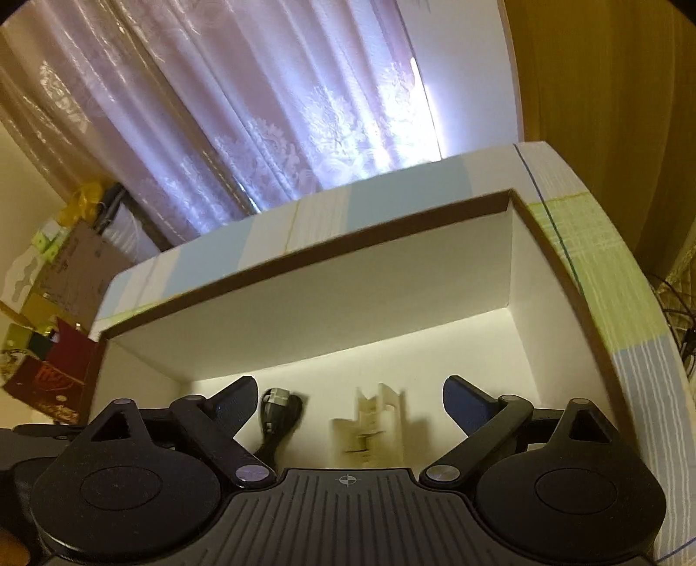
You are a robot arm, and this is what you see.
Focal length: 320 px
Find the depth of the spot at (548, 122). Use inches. 12.3 in
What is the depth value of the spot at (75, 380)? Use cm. 24.2 cm
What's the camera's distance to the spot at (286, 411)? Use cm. 25.3 cm
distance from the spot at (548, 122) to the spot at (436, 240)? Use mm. 317 mm
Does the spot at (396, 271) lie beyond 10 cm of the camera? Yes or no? yes
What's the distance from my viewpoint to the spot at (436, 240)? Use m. 0.175 m
